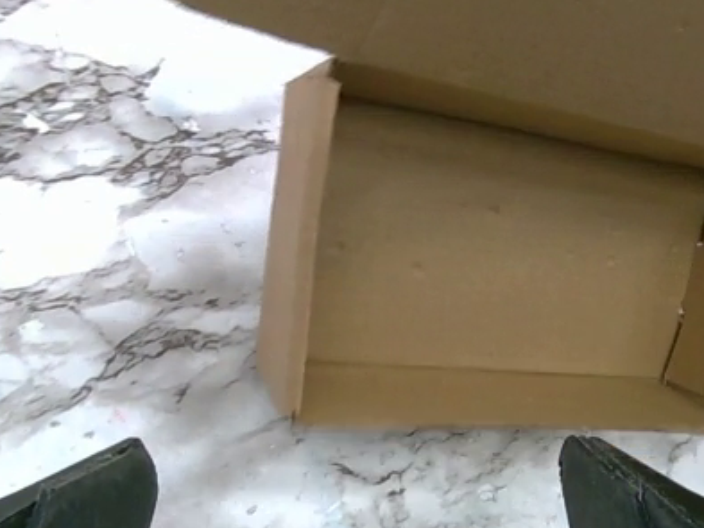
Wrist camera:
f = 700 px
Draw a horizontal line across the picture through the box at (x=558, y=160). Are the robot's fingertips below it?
yes

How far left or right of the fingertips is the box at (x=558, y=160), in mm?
right by 67

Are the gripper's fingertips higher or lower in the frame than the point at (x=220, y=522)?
higher

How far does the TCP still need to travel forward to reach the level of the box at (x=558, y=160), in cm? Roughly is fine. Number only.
13

